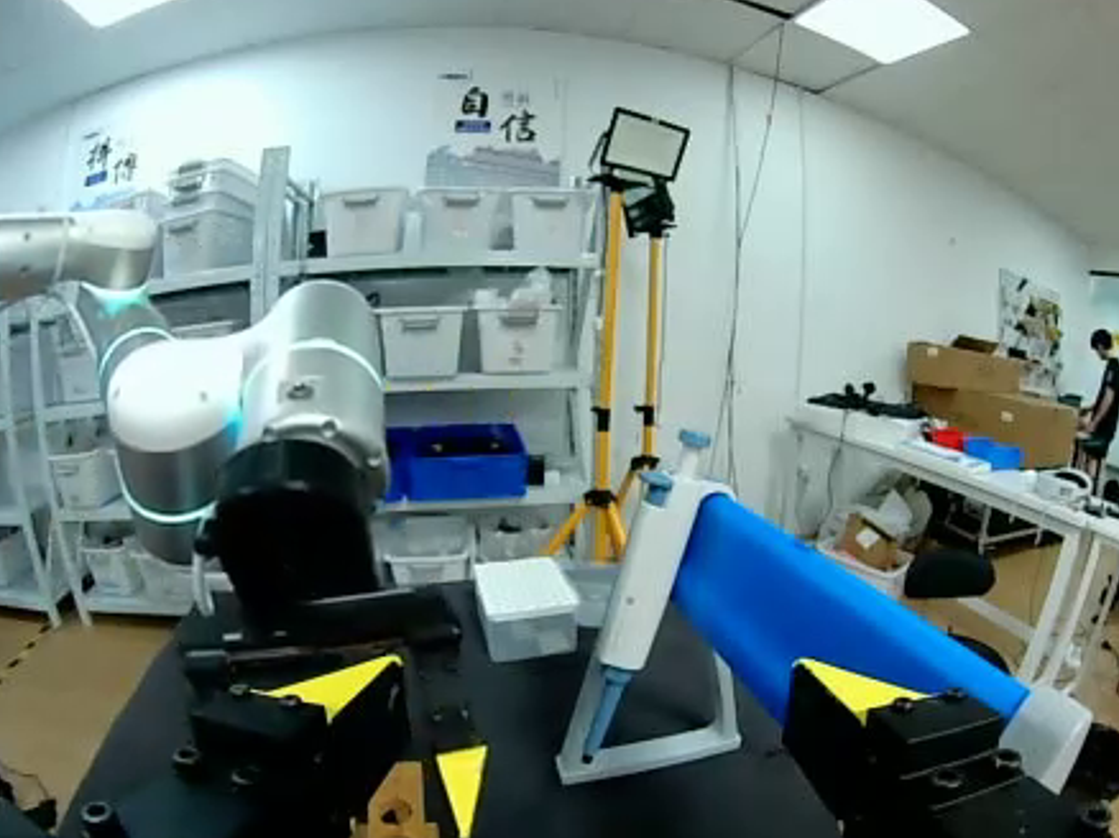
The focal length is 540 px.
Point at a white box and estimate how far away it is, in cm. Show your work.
Location: (525, 604)
Edge pixels: (482, 614), (578, 601)
Apparent size = √((578 − 482)² + (614 − 601)²) = 97 px
True size ≈ 10.6 cm
Depth = focal length × true size ÷ apparent size = 540 × 10.6 ÷ 97 = 59.0 cm
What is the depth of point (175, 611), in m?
1.618
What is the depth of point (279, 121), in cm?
169.5
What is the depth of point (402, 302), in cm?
200.7
